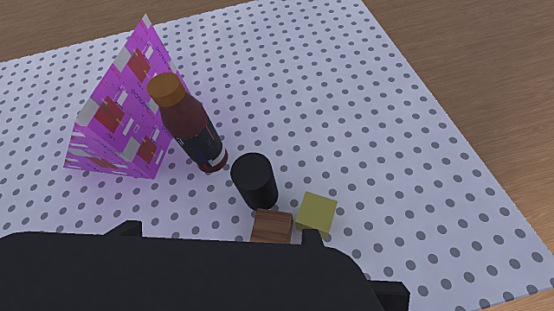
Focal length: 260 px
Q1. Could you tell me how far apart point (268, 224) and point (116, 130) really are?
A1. approx. 7 inches

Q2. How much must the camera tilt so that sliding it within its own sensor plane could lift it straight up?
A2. approx. 60°

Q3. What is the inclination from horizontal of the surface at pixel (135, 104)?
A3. approx. 90°

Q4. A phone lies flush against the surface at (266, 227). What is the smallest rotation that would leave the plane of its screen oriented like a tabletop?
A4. approx. 0°

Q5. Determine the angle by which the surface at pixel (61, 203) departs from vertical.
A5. approx. 90°

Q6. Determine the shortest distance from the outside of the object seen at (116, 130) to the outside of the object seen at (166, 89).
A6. approx. 2 inches

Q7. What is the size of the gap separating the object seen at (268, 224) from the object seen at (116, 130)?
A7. approx. 6 inches

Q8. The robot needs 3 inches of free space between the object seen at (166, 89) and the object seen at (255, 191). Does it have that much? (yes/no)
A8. no

